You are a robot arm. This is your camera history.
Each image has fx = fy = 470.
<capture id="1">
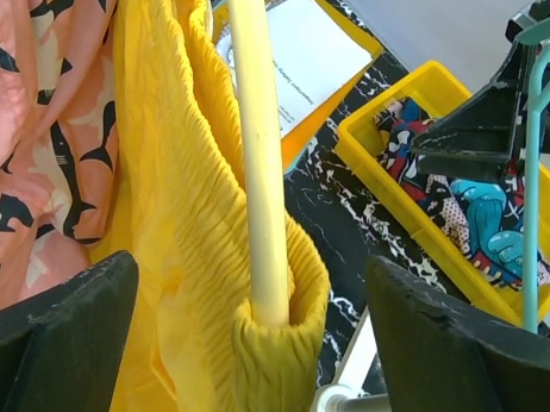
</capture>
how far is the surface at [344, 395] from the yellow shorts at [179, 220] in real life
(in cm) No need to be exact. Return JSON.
{"estimate_cm": 42}
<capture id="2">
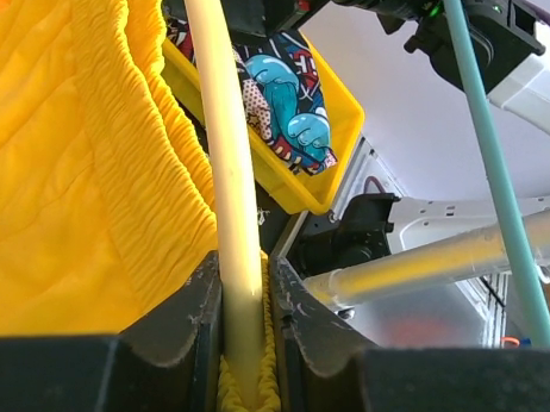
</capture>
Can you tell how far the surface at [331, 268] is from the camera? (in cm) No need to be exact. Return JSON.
{"estimate_cm": 59}
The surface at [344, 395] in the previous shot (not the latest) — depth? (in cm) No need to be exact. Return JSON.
{"estimate_cm": 54}
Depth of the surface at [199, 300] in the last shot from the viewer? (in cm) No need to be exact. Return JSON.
{"estimate_cm": 10}
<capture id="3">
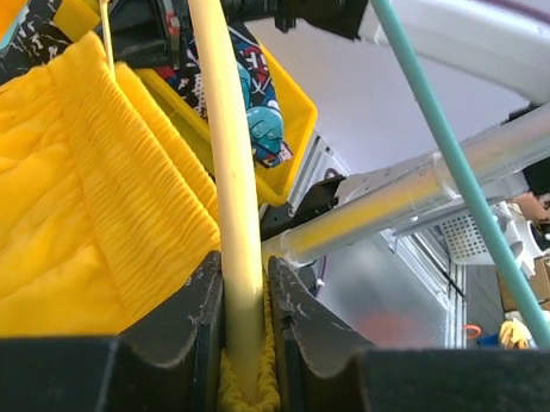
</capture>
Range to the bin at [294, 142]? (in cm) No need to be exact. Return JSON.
{"estimate_cm": 73}
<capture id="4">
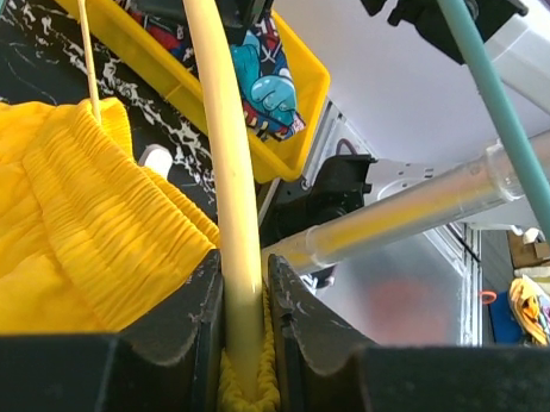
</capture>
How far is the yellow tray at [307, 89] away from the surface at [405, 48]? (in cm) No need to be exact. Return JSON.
{"estimate_cm": 17}
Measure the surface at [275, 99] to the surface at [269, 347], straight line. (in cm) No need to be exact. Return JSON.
{"estimate_cm": 47}
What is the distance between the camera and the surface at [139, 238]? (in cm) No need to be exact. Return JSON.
{"estimate_cm": 17}
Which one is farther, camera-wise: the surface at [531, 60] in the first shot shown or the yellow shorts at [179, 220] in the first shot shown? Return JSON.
{"estimate": "surface at [531, 60] in the first shot shown"}
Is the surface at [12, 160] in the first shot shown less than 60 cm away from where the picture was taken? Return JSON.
{"estimate": true}
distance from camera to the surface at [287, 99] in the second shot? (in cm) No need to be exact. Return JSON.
{"estimate_cm": 58}
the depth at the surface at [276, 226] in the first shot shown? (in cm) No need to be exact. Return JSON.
{"estimate_cm": 12}
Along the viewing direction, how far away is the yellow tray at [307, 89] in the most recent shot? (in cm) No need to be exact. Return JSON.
{"estimate_cm": 73}
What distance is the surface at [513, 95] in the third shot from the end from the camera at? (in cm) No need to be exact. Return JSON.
{"estimate_cm": 37}
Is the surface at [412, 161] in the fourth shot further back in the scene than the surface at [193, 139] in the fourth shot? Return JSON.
{"estimate": true}
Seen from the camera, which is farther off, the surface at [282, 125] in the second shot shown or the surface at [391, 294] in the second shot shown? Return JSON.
{"estimate": "surface at [282, 125] in the second shot shown"}
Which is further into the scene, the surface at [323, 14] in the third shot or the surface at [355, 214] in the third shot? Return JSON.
{"estimate": "surface at [323, 14] in the third shot"}
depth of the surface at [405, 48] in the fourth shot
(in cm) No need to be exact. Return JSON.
{"estimate_cm": 73}
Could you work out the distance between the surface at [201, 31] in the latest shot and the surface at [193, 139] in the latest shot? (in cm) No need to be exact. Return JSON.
{"estimate_cm": 45}
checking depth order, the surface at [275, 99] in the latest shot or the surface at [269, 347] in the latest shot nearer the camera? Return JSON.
{"estimate": "surface at [269, 347] in the latest shot"}
